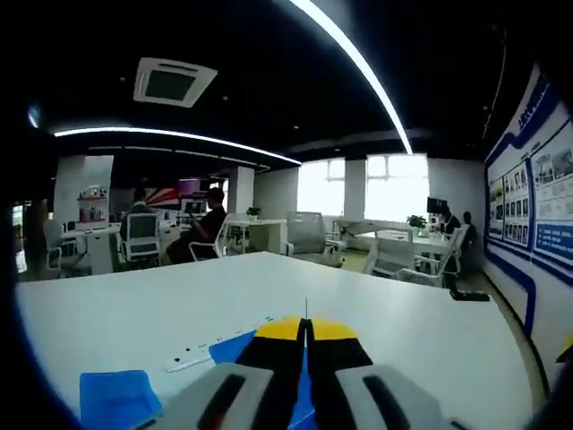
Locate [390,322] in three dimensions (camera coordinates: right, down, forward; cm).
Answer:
(21.8, 21.4, 38.0)

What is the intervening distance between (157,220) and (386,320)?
2488 mm

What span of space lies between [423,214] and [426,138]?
1.747 metres

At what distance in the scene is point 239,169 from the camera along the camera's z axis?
540.4cm

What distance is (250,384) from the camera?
0.045 meters

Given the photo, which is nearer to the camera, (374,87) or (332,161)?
(374,87)

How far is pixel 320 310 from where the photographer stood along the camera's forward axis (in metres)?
0.456

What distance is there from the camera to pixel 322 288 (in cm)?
60.1

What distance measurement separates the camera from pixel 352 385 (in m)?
0.045

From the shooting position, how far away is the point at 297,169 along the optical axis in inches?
211.26

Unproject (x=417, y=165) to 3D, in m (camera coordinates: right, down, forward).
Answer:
(2.811, -1.620, 3.668)

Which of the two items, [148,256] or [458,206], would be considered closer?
[148,256]

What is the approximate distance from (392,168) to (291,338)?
4845 mm

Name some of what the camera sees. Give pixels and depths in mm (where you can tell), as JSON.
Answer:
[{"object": "white strip", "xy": [192, 363], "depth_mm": 218}, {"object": "blue bin", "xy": [116, 399]}, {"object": "white table", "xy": [385, 304], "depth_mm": 477}]

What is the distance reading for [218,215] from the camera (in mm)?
2000

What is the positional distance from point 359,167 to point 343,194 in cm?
86.1

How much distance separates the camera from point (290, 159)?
4963 mm

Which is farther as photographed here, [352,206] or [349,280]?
[352,206]
